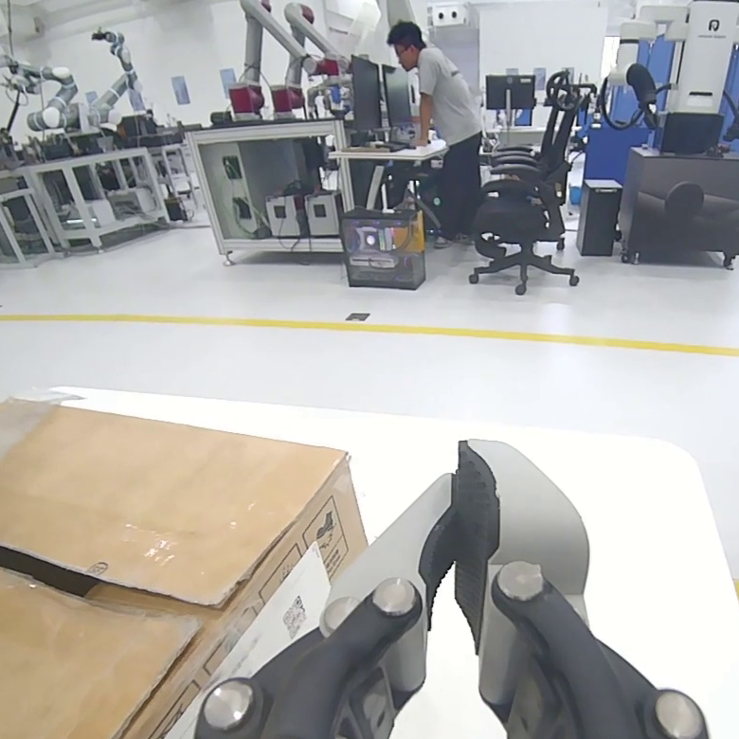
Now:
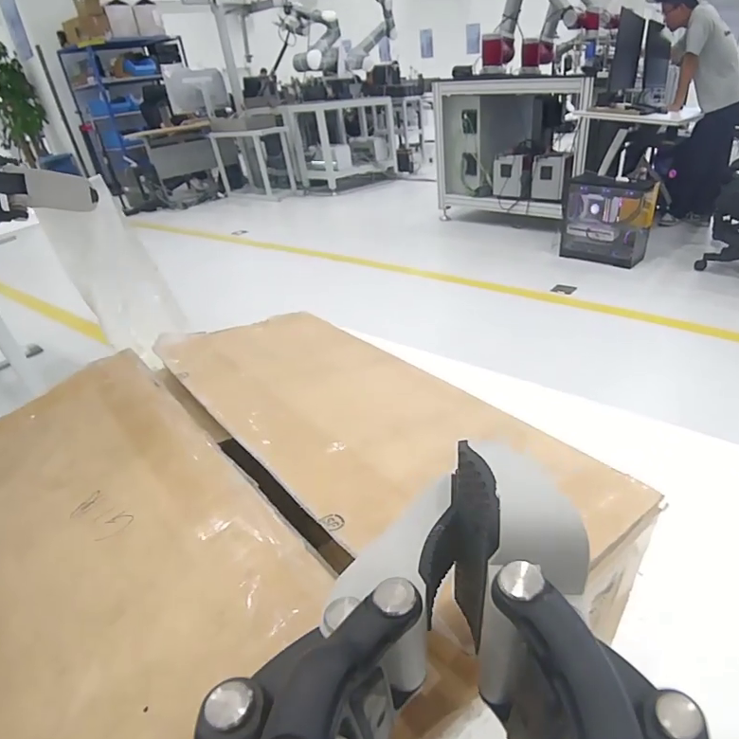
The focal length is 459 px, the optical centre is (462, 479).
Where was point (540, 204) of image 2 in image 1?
[321, 240]
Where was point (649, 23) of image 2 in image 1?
[382, 67]
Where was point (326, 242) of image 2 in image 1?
[96, 304]
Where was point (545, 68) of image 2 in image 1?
[298, 112]
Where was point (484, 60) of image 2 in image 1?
[234, 108]
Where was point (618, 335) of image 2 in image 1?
[414, 351]
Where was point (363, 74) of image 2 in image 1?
[113, 126]
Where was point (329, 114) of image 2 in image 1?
[79, 170]
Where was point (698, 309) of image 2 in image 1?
[481, 316]
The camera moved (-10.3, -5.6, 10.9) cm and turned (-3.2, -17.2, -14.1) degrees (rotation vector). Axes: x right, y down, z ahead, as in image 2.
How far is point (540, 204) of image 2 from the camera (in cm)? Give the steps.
Same point in image 1: (321, 240)
Lens distortion: too large to triangulate
Depth ≈ 306.2 cm
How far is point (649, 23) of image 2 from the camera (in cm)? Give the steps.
Same point in image 1: (382, 67)
Lens distortion: too large to triangulate
Depth ≈ 240.3 cm
